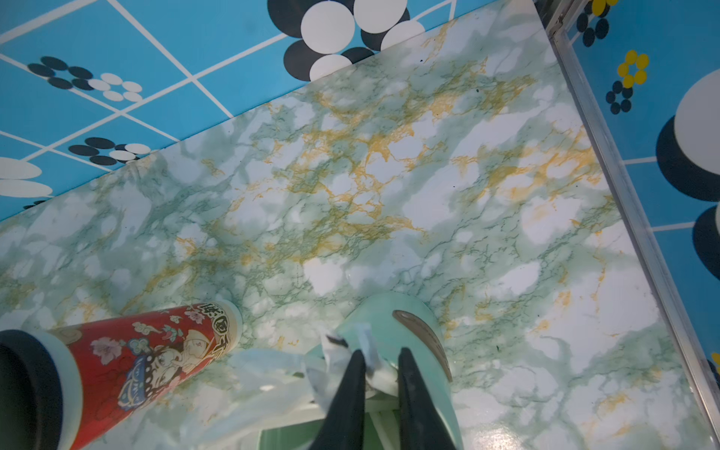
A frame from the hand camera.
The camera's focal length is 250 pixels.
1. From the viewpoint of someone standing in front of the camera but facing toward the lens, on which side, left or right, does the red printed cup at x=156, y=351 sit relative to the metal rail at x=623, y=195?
right
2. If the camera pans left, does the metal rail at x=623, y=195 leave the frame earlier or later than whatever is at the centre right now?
earlier
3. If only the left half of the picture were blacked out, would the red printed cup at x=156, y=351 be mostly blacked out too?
yes
